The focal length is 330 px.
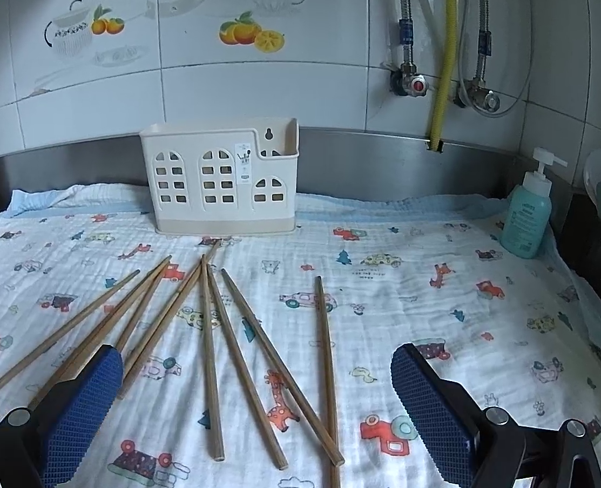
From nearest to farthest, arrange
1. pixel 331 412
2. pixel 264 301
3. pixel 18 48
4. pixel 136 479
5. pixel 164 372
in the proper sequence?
pixel 136 479
pixel 331 412
pixel 164 372
pixel 264 301
pixel 18 48

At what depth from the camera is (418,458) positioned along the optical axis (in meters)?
0.185

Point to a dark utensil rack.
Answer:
(595, 258)

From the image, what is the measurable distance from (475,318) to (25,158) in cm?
79.0

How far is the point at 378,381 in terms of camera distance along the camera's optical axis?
24.7 centimetres

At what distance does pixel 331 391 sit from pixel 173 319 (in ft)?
0.530

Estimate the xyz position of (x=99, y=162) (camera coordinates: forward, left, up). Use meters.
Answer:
(0.502, 0.354, 0.151)

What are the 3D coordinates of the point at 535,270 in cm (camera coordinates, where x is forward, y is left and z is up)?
(39.3, -34.5, -3.4)

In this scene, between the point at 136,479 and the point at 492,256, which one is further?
the point at 492,256

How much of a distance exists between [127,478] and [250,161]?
343mm

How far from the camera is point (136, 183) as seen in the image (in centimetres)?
52.6

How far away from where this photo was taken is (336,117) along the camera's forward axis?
20.28 inches

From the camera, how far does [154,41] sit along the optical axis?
0.427 metres

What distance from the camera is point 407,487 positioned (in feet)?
0.546

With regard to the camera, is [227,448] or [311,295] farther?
[311,295]

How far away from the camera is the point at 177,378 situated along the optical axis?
0.772 feet

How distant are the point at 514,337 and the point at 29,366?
47.7 cm

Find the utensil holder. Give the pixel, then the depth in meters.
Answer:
(223,175), 0.388 meters

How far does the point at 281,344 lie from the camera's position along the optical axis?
278mm

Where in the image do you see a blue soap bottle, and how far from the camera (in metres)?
(525, 216), 0.407 metres
